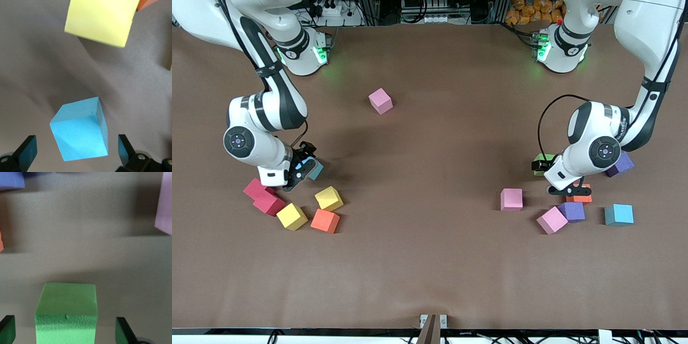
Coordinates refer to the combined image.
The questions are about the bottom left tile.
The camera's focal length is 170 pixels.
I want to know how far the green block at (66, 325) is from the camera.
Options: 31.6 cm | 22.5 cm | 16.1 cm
16.1 cm
